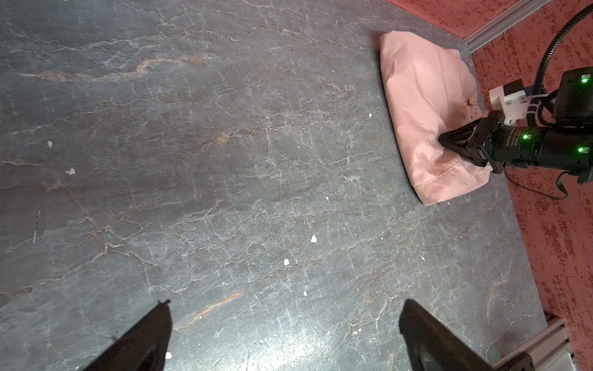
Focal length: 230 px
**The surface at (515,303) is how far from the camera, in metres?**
0.515 m

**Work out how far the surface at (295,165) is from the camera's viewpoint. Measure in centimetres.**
32.4 cm

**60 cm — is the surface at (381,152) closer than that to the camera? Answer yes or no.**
yes

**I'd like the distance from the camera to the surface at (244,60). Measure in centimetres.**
32.0 cm

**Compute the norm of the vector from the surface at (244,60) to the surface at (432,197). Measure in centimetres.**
38.1 cm

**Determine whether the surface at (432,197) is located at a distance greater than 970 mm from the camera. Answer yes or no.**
no

